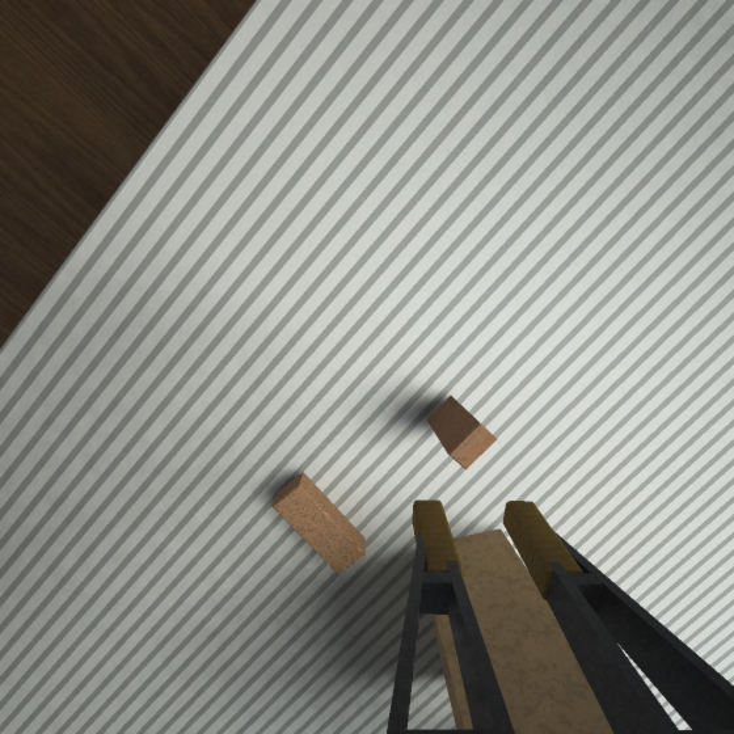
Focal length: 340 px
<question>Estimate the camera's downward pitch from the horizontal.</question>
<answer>79 degrees</answer>
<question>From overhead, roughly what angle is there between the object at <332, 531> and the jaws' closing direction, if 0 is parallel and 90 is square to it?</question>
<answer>50 degrees</answer>
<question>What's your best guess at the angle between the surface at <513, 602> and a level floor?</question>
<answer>90 degrees</answer>
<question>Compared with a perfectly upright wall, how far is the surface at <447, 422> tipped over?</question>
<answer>0 degrees</answer>
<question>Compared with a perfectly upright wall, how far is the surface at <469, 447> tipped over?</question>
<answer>89 degrees</answer>
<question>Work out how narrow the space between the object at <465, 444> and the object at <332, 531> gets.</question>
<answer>8.5 centimetres</answer>
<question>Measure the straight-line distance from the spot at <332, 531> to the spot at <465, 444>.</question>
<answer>10.7 centimetres</answer>
